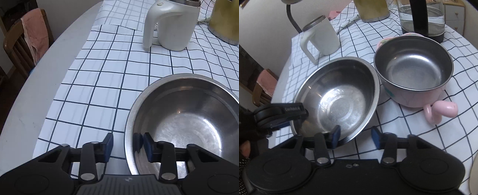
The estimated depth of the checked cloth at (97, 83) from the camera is 253 millimetres.
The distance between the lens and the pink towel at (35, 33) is 677 millimetres.
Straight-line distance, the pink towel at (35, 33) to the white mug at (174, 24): 815 millimetres.
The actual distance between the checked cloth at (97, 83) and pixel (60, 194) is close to 220 millimetres.
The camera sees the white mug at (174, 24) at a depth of 245 millimetres.
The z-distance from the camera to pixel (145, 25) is 255 millimetres.
